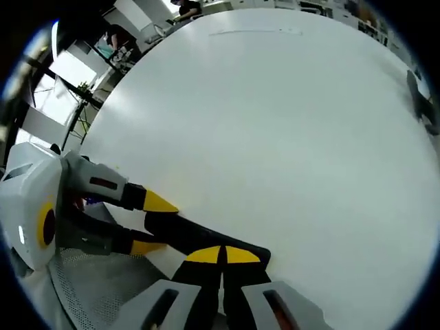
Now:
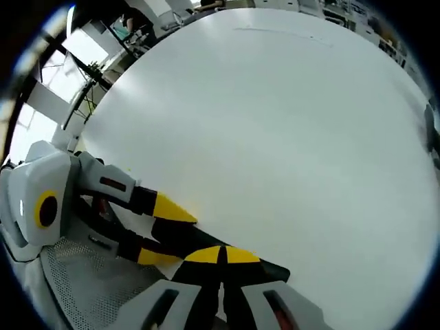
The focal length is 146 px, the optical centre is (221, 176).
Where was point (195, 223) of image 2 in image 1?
[178, 212]
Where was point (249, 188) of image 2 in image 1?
[222, 173]
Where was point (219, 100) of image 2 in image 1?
[195, 101]
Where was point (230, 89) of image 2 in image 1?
[204, 90]
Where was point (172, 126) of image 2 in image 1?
[157, 131]
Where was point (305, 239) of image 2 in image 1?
[284, 217]
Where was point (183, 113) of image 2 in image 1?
[165, 118]
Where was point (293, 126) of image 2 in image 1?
[261, 113]
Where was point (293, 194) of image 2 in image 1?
[265, 174]
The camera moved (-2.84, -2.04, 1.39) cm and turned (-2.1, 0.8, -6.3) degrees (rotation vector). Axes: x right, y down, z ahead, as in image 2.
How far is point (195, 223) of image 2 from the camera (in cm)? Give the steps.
Same point in image 1: (178, 212)
Lens distortion: small
Corrected for the turn = (178, 212) rotated by (2.1, -0.8, 6.3) degrees = (173, 202)
Parallax in x = 173 - 195 = -22 px
Pixels from centre = 173 - 221 = -48 px
Depth = (focal length × move right - pixels from centre × move ahead) / parallax = (146 × (-2.84) - (-48) × 1.39) / (-22) = (-414.64 - (-66.72)) / (-22) = -347.92 / (-22) = 15.8 cm
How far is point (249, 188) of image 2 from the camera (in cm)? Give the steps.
Same point in image 1: (222, 173)
Lens distortion: small
Corrected for the turn = (222, 173) rotated by (2.1, -0.8, 6.3) degrees = (221, 168)
Parallax in x = 221 - 249 = -28 px
Pixels from centre = 221 - 221 = 0 px
Depth = (focal length × move right - pixels from centre × move ahead) / parallax = (146 × (-2.84) - 0 × 1.39) / (-28) = (-414.64 - 0) / (-28) = -414.64 / (-28) = 14.8 cm
